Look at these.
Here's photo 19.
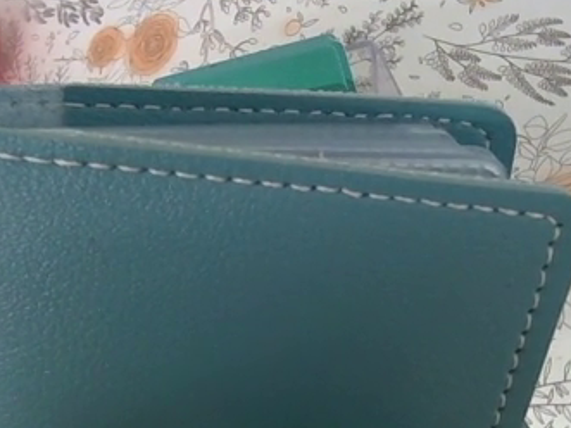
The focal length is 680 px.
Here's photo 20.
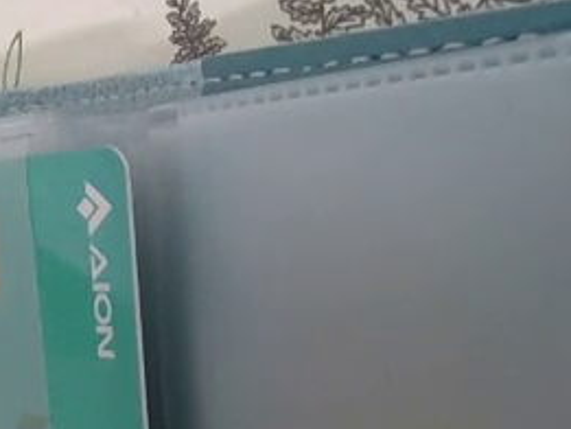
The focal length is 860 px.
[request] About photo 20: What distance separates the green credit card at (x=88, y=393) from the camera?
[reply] 0.092 m
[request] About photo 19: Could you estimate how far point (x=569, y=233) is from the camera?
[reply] 0.076 m
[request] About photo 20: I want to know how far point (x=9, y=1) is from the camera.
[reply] 0.118 m
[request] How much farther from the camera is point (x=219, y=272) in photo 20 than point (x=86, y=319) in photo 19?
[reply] 0.021 m
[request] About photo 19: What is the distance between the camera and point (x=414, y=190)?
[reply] 0.073 m
